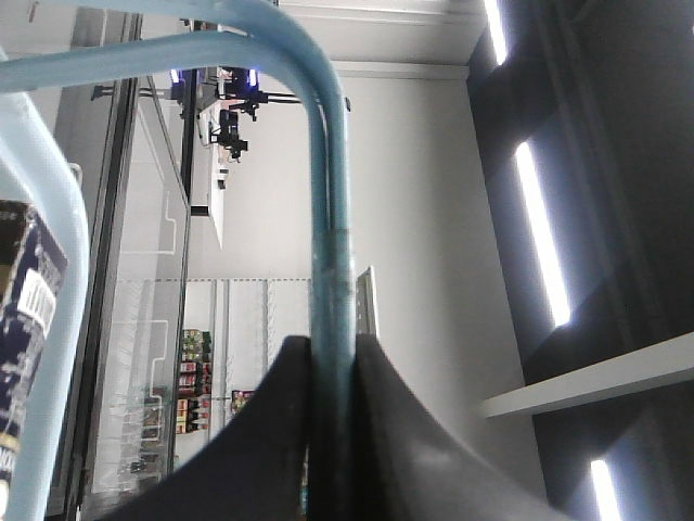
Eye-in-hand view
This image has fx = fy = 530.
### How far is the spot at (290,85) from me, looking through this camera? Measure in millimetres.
118

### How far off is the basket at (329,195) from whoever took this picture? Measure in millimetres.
111

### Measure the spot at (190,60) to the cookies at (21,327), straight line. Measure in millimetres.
143

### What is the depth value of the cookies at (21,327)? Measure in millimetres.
215

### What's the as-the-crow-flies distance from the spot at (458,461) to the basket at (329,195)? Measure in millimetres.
57

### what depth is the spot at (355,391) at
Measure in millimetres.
102

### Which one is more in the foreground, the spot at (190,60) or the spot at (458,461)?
spot at (458,461)

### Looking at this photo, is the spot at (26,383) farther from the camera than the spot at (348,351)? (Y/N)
Y.

